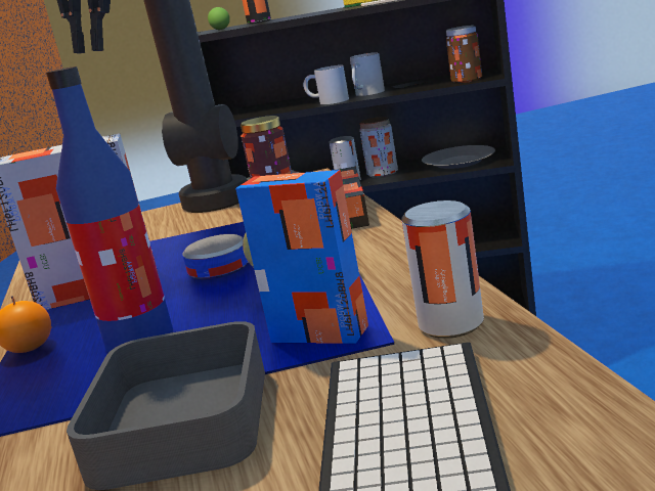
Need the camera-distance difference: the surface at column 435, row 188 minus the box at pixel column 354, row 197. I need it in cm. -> 112.7 cm
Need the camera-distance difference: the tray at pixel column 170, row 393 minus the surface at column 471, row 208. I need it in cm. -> -151.2 cm
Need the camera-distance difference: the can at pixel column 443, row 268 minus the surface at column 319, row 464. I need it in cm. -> 12.8 cm
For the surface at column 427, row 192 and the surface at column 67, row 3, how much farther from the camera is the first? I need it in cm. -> 121.5 cm
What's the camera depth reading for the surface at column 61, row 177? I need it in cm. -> 80.4 cm
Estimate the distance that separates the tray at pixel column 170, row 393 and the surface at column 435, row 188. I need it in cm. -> 160.3 cm
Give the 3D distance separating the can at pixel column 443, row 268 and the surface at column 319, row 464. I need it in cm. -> 22.5 cm
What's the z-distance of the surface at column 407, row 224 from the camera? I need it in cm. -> 72.7 cm
